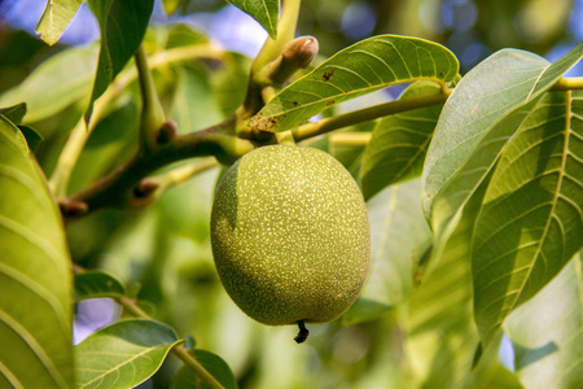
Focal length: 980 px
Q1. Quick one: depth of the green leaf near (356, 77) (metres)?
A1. 0.265 m

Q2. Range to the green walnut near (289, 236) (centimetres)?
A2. 25.3 cm

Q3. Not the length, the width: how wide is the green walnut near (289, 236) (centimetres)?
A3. 4.1 cm

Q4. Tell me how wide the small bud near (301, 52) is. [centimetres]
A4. 0.8 cm

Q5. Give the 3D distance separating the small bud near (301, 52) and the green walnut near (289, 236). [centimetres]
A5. 5.6 cm

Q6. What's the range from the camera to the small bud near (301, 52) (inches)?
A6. 10.9 in

